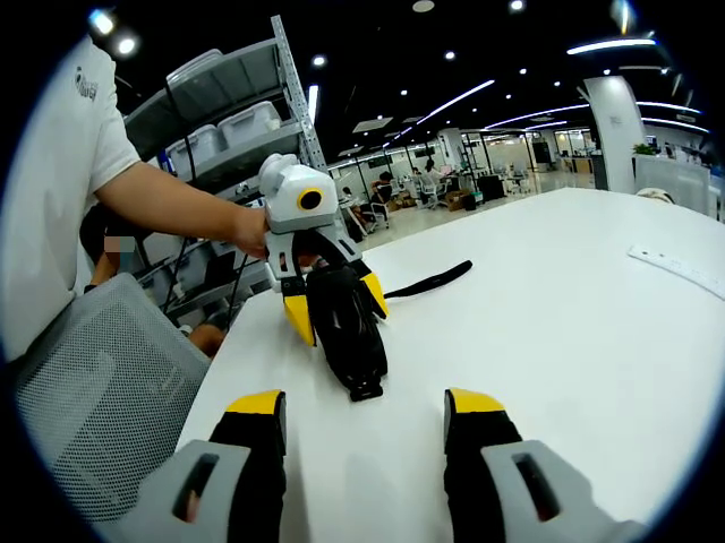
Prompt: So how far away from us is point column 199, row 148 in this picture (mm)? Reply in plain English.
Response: Looks like 832 millimetres.

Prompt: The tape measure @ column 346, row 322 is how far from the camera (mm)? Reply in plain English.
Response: Estimated at 161 millimetres.

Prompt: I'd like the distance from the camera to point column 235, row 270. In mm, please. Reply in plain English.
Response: Roughly 1082 millimetres from the viewpoint.

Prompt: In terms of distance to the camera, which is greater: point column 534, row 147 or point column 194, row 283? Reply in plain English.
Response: Point column 534, row 147 is deeper.

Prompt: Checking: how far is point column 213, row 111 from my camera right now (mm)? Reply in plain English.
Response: 1045 millimetres, roughly.

